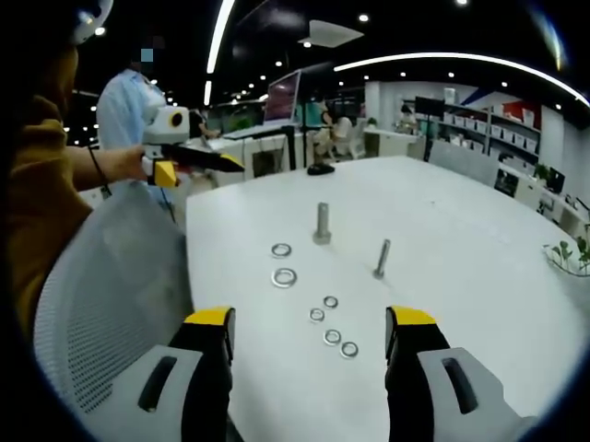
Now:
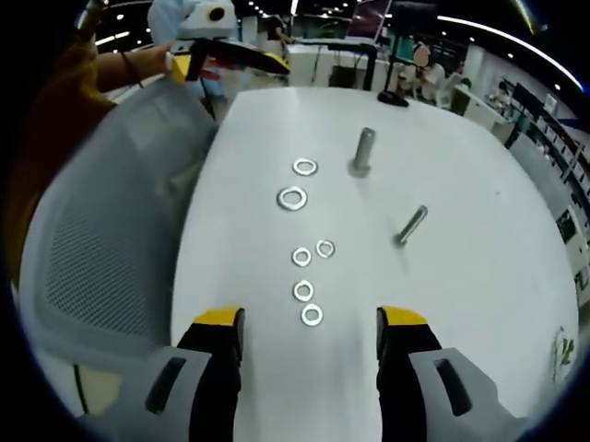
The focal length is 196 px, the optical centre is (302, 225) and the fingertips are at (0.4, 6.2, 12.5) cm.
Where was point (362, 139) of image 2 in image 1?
[320, 213]
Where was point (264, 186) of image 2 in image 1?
[255, 275]
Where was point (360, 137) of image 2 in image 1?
[318, 212]
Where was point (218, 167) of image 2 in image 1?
[204, 269]
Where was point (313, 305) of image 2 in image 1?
[345, 343]
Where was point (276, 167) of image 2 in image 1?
[257, 257]
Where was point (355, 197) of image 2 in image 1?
[330, 259]
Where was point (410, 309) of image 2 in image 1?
[418, 309]
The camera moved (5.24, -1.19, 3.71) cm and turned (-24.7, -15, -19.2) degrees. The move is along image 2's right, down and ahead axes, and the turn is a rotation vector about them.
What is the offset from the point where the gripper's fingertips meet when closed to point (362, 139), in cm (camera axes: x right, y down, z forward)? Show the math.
In image 1: (320, 213)
Lens distortion: too large to triangulate
Depth by eye: about 21.2 cm
Right of the camera: about 7.3 cm
Down from the camera: about -10.3 cm
Offset = (right, down, depth) - fingertips = (7.3, -10.3, 21.2) - (0.4, 6.2, 12.5) = (6.9, -16.5, 8.7) cm
Between the fingers? no
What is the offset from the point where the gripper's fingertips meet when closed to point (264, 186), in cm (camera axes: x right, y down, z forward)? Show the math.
In image 1: (255, 275)
Lens distortion: small
Without the rotation = (255, 275) rotated by (24.7, 15, 19.2) degrees = (308, 181)
Disparity in x = 308 - 264 = 44 px
Pixels from centre = 308 - 302 = 6 px
Depth = (focal length * move right - pixels from centre * move ahead) / disparity = (196 * 5.24 - 6 * 3.71) / 44 = (1027.04 - 22.26) / 44 = 1004.78 / 44 = 22.8 cm
Right of the camera: about -4.6 cm
Down from the camera: about -4.7 cm
Offset = (right, down, depth) - fingertips = (-4.6, -4.7, 22.8) - (0.4, 6.2, 12.5) = (-5.0, -10.9, 10.3) cm
Between the fingers? no
